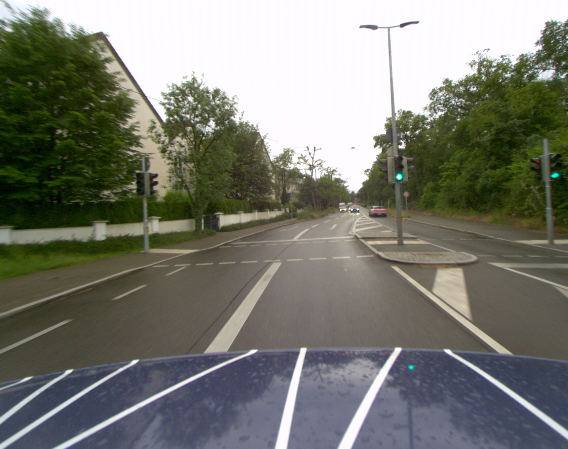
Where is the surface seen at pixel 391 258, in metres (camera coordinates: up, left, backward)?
(-0.97, -3.12, -7.91)

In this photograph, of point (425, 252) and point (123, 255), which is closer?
point (425, 252)

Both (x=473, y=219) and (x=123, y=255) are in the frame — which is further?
(x=473, y=219)

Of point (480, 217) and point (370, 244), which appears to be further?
point (480, 217)

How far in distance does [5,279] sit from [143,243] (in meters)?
5.47

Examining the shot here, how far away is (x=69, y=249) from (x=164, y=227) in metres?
4.57

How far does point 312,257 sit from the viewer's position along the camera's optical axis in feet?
31.6

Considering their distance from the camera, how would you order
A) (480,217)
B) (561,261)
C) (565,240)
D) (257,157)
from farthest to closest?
(257,157), (480,217), (565,240), (561,261)

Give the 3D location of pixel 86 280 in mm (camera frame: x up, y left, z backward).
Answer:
(-1437, 5129, -7878)

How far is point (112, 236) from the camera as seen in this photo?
12.6m

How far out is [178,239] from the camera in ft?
49.5

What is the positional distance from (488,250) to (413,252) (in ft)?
9.11

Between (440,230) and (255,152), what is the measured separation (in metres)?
21.3

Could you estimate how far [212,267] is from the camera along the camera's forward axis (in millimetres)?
9061

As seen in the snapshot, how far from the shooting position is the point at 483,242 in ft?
37.4

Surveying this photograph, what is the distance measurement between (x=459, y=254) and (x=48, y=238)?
577 inches

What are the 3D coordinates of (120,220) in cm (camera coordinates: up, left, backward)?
(24, 733, -1333)

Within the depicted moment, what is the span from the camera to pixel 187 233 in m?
16.3

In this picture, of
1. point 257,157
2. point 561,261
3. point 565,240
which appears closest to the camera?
point 561,261

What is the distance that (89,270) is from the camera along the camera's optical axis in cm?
917

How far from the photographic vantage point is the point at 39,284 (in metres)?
7.71

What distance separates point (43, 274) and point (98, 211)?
4.58m

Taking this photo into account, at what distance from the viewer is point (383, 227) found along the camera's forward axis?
64.2 ft
